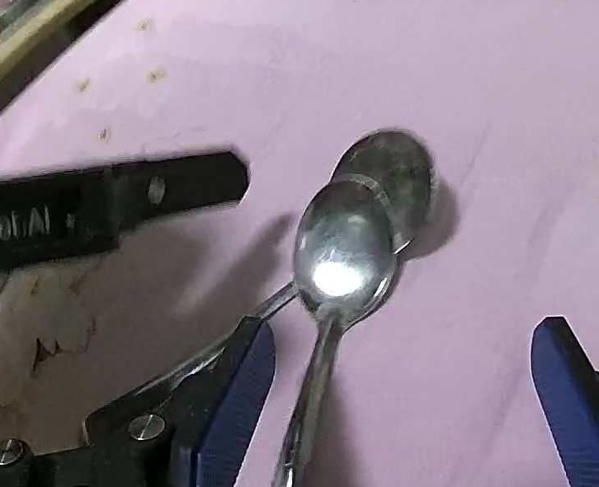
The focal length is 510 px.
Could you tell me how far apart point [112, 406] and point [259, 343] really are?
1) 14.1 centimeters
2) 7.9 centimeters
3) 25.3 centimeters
2) 7.9 centimeters
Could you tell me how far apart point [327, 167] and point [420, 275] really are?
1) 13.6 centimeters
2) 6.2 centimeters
2) 6.2 centimeters
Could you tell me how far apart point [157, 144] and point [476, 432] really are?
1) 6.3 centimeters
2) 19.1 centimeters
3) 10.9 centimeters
2) 19.1 centimeters
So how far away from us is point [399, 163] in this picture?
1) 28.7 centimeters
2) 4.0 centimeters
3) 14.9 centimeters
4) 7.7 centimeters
3) 14.9 centimeters
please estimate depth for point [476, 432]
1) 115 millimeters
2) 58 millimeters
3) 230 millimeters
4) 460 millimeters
1) 115 millimeters
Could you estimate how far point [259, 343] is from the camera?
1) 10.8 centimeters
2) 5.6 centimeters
1) 10.8 centimeters
